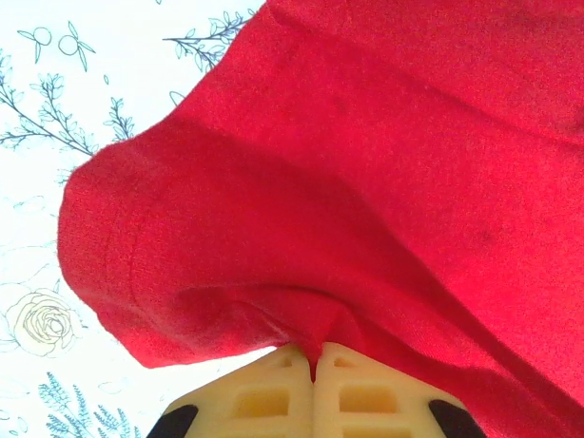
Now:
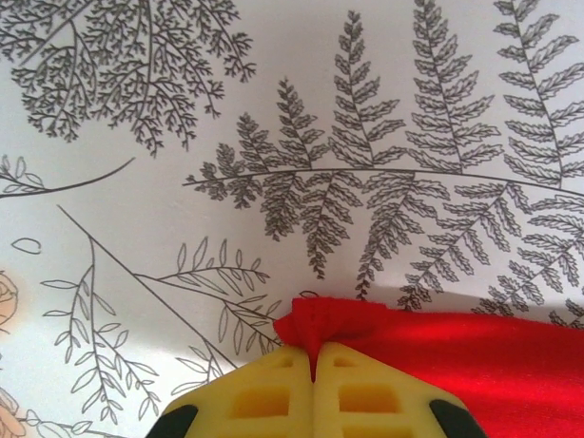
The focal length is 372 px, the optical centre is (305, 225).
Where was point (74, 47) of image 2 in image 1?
out of view
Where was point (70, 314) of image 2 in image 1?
out of view
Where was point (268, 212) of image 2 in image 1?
out of view
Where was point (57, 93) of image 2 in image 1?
out of view
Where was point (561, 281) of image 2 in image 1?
out of view
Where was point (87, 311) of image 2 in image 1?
out of view
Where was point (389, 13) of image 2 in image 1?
out of view
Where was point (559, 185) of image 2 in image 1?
out of view
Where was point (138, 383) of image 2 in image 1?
out of view
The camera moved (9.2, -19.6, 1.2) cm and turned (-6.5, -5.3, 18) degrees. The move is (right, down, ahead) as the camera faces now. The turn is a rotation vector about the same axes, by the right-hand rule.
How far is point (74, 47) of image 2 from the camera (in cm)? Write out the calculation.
Match in image 1: out of view, so can't triangulate
Estimated depth ~ 8.3 cm
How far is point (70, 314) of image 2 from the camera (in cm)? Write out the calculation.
Match in image 1: out of view, so can't triangulate
Estimated depth ~ 9.6 cm
